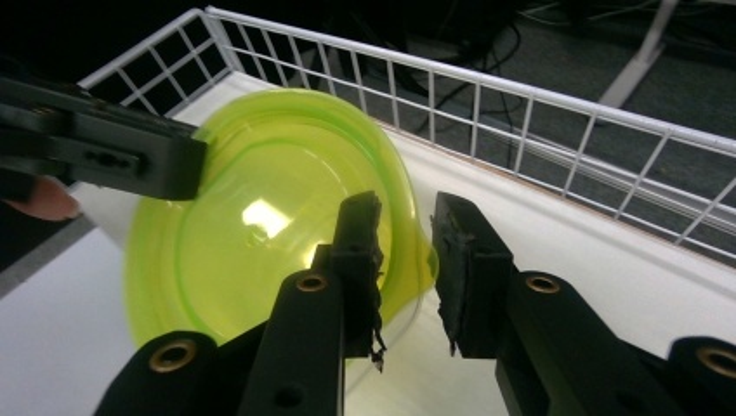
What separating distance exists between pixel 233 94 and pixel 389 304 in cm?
23.7

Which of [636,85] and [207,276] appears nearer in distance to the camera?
[207,276]

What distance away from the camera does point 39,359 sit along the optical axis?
1.336 feet

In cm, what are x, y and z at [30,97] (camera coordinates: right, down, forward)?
(-12.8, -4.2, 14.3)

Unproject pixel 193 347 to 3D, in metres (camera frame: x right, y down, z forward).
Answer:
(-0.027, 0.022, 0.059)

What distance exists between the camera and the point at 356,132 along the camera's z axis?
13.8 cm

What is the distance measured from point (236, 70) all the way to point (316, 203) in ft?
0.715

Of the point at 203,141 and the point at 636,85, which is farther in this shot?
the point at 636,85

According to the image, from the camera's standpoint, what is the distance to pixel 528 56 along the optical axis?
153.0cm

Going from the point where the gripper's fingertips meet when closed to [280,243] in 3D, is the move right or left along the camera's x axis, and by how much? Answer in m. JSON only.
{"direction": "left", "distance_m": 0.044}

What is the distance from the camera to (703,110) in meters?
1.223

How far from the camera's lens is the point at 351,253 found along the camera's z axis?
76mm

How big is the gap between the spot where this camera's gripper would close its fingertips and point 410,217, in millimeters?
10

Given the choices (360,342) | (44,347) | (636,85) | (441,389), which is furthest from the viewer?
(636,85)

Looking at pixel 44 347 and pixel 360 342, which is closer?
pixel 360 342

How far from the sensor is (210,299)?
15.6cm

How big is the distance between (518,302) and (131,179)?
5.19 inches

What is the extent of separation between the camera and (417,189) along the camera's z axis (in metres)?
0.208

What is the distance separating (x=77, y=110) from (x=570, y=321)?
177 mm

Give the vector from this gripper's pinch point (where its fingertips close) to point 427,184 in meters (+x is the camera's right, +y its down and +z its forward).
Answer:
(0.025, -0.019, 0.096)

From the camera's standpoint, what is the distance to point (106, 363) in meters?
0.391

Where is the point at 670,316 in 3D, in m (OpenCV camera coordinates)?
(0.121, 0.044, 0.150)

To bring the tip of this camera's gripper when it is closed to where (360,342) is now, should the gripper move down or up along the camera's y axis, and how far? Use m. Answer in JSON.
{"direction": "down", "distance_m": 0.022}

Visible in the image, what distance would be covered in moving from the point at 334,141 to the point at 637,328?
0.463ft

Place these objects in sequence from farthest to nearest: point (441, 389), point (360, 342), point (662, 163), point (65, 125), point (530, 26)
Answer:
point (530, 26) → point (662, 163) → point (441, 389) → point (65, 125) → point (360, 342)

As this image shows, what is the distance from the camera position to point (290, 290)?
7.0cm
